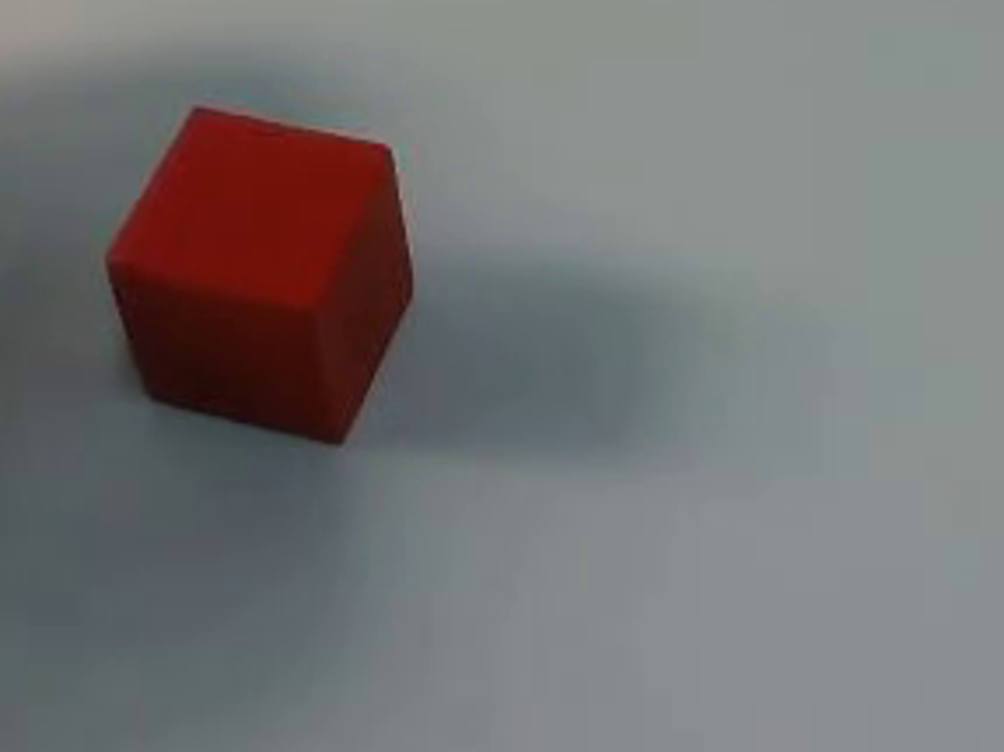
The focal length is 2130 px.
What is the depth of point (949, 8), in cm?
56.6
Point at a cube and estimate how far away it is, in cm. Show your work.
Position in the image: (260, 271)
Endpoints: (223, 419), (296, 127)
Size in the image = sqrt((296 - 223)**2 + (419 - 127)**2) = 301 px
Actual size ~ 6.9 cm
Depth = focal length * actual size / size in the image = 2130 * 6.9 / 301 = 48.8 cm
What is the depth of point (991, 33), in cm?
55.9
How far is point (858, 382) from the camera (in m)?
0.487
